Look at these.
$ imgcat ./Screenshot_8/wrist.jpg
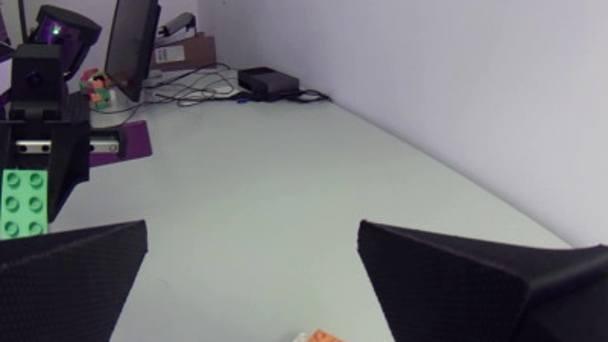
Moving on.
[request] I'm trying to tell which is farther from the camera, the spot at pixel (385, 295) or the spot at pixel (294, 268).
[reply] the spot at pixel (294, 268)
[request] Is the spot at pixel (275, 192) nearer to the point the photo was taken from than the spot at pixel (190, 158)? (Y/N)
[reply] Y
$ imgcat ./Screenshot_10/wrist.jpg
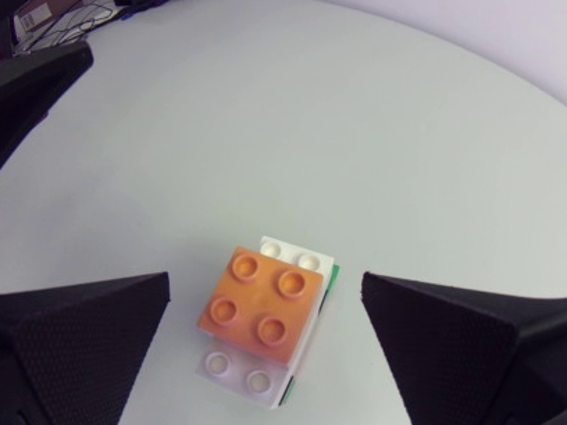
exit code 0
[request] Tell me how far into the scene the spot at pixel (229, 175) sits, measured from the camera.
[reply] approx. 11.4 inches
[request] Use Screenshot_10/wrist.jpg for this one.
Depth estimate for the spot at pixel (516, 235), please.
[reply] approx. 9.1 inches
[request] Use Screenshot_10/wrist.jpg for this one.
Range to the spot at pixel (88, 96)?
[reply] approx. 16.2 inches
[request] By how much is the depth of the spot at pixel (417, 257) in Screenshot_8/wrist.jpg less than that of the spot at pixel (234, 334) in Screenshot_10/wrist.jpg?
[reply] 1.7 inches
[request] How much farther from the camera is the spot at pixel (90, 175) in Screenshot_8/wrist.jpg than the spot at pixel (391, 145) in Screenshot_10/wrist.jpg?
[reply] 12.4 inches
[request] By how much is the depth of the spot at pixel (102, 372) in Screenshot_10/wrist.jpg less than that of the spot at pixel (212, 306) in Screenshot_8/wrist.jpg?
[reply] 11.9 inches
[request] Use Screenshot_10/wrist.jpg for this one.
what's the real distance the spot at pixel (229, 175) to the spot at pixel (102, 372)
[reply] approx. 9.4 inches
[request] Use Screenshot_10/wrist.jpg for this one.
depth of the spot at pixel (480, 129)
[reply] approx. 12.1 inches
